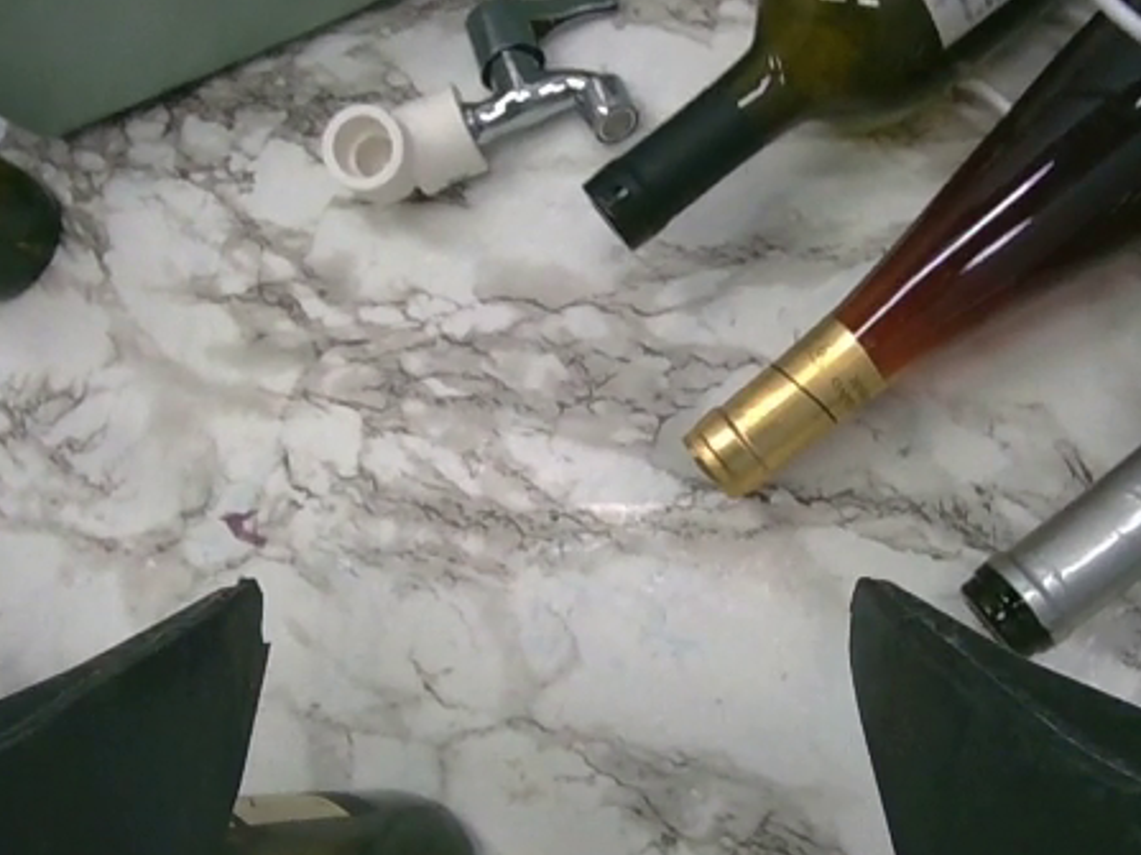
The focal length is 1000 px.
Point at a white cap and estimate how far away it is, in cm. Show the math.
Position in the image: (384, 151)
Endpoints: (324, 164), (469, 132)
Size in pixels = √((469 − 324)² + (164 − 132)²) = 148 px
Actual size ≈ 5.9 cm
Distance = focal length × actual size / size in pixels = 1000 × 5.9 / 148 = 39.9 cm
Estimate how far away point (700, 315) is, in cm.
38.3
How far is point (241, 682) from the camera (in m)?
0.139
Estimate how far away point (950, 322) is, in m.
0.306
